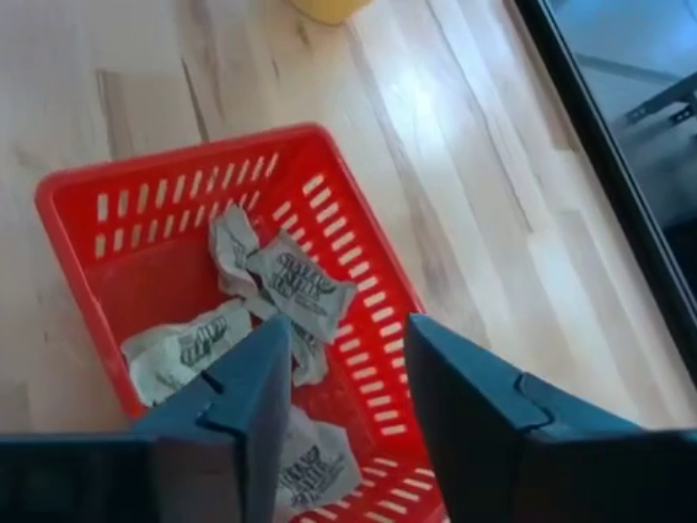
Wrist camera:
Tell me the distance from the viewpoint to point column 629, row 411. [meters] I'd estimate 0.335 m.
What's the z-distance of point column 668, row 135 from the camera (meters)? About 2.772 m.
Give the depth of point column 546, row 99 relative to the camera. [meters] Depth: 0.437 m.
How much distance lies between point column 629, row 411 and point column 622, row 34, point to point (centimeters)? Straight line: 333.1 cm.
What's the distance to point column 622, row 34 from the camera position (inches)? Looks like 115.9 in.
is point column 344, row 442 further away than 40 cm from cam Nope
